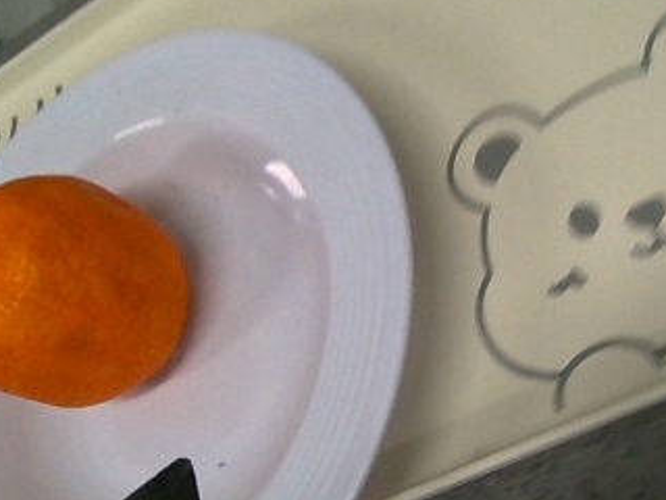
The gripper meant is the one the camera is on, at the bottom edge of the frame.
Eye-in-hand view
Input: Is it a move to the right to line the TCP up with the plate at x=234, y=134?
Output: no
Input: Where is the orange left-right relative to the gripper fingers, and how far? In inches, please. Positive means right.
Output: -4.8
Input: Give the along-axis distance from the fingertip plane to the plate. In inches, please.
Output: 8.0
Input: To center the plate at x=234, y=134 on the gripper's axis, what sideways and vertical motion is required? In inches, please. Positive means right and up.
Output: -3.4, -1.0
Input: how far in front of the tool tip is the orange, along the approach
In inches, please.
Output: 5.2
